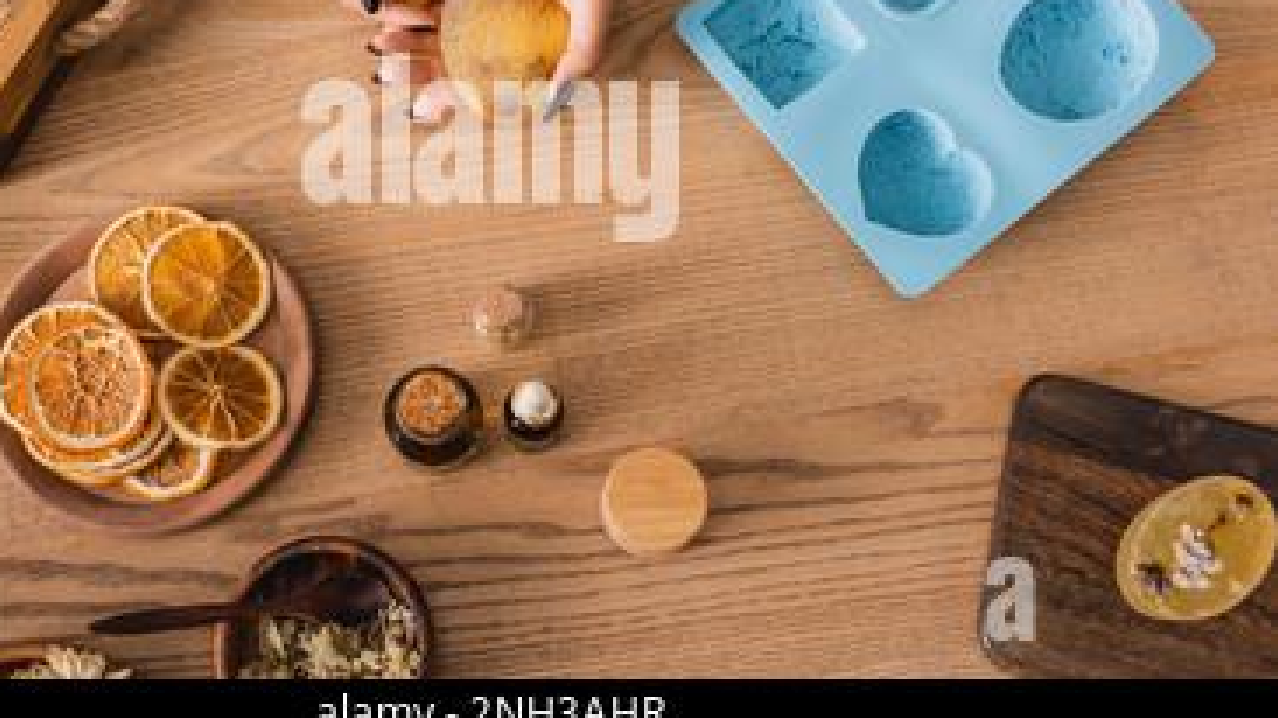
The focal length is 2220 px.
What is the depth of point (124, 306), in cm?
100.8
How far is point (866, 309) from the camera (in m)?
1.018
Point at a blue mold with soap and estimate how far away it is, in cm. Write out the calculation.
Position in the image: (943, 50)
Edge pixels: (726, 85), (1181, 8)
Size in pixels = √((1181 - 726)² + (85 - 8)²) = 461 px
True size ≈ 21.6 cm
Distance = focal length · true size / size in pixels = 2220 · 21.6 / 461 = 104.0 cm
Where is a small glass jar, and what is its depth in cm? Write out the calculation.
Position in the image: (435, 418)
Edge pixels: (411, 373), (460, 464)
Size in pixels = √((460 - 411)² + (464 - 373)²) = 103 px
True size ≈ 4.6 cm
Distance = focal length · true size / size in pixels = 2220 · 4.6 / 103 = 99.1 cm
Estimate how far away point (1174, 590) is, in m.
0.981
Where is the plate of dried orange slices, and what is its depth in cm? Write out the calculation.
Position in the image: (148, 369)
Edge pixels: (5, 460), (292, 278)
Size in pixels = √((292 - 5)² + (460 - 278)²) = 340 px
True size ≈ 15.3 cm
Distance = focal length · true size / size in pixels = 2220 · 15.3 / 340 = 99.9 cm
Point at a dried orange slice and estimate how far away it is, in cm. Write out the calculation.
Position in the image: (103, 460)
Edge pixels: (33, 460), (169, 443)
Size in pixels = √((169 - 33)² + (460 - 443)²) = 137 px
True size ≈ 6.1 cm
Distance = focal length · true size / size in pixels = 2220 · 6.1 / 137 = 98.8 cm
